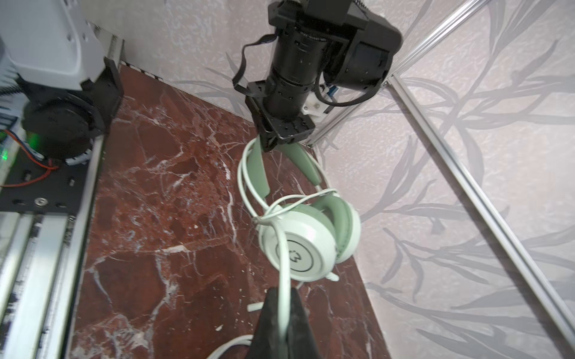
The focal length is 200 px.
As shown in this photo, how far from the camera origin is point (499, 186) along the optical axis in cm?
52.1

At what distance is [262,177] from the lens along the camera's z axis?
287 mm

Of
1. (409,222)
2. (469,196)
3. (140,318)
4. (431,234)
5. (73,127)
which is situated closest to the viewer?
(73,127)

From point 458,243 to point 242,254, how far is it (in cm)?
59.1

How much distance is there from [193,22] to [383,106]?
0.667 metres

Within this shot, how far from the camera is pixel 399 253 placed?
65.9 centimetres

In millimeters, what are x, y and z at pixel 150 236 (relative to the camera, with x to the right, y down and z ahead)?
(-211, 85, 329)

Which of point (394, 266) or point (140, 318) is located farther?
point (394, 266)

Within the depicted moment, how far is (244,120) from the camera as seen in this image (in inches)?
26.02

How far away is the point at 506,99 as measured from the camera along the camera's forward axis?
21.03 inches

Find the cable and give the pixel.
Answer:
(283,264)

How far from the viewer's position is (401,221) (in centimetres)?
66.7

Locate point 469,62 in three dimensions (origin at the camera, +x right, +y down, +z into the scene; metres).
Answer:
(0.563, -0.329, 0.600)

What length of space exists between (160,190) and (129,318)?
0.189m

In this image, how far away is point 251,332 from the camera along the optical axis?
14.34 inches

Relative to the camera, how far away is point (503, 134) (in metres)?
0.530

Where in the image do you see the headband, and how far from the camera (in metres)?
(258,173), 0.287 metres

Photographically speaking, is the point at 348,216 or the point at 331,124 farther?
the point at 331,124

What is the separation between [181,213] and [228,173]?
0.156 meters
